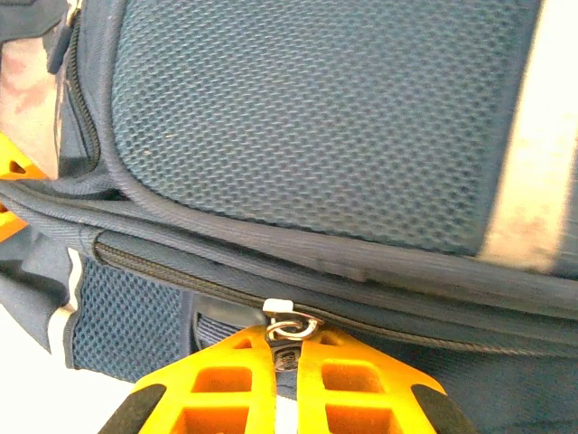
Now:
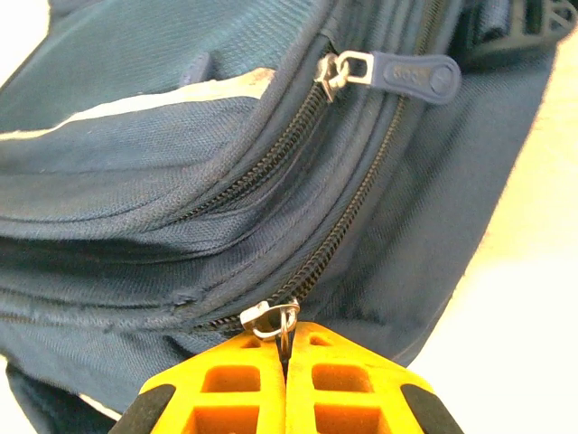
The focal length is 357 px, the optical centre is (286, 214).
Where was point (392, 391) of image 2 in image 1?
on the gripper
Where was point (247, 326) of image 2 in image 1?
moved
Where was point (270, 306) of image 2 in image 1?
moved
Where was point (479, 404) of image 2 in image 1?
out of view
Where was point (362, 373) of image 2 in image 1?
on the gripper
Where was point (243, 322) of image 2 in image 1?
moved
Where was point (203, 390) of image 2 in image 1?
on the gripper
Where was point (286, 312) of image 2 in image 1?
moved
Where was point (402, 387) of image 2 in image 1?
on the gripper
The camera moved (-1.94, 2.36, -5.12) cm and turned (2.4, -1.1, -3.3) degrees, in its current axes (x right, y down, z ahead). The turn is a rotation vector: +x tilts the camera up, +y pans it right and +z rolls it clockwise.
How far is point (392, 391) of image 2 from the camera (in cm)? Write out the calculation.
In image 1: it moves with the camera, so can't triangulate
Depth ≈ 6.2 cm
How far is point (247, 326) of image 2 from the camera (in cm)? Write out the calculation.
In image 1: it moved, so can't triangulate
Depth ≈ 8.4 cm
